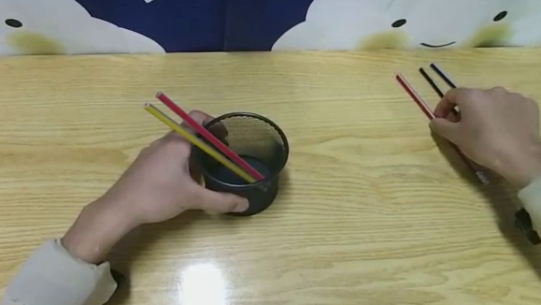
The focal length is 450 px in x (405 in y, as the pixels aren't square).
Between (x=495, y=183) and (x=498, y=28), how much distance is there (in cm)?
23.8

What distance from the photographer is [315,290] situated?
0.456 meters

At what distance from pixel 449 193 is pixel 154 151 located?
33.0 cm

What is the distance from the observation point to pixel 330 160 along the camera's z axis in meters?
0.533

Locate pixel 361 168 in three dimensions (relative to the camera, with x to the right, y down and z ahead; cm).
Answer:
(10.5, 2.0, 52.8)

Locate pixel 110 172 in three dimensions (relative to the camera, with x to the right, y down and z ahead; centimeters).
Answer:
(-18.2, 2.5, 50.1)

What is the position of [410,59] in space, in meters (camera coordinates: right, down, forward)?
(0.189, -0.140, 0.612)

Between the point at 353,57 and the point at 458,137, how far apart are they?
7.78 inches

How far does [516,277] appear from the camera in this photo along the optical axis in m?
0.473

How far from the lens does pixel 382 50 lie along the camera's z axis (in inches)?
24.70

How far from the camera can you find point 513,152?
1.426 feet

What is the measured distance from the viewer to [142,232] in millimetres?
474

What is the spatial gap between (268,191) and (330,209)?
71 millimetres

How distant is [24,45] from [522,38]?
67.0 centimetres

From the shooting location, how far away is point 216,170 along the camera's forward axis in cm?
47.0

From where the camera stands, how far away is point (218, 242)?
1.553 feet

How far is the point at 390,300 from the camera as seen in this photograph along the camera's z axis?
0.454m

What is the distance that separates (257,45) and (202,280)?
33.9 centimetres

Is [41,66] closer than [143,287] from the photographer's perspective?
No
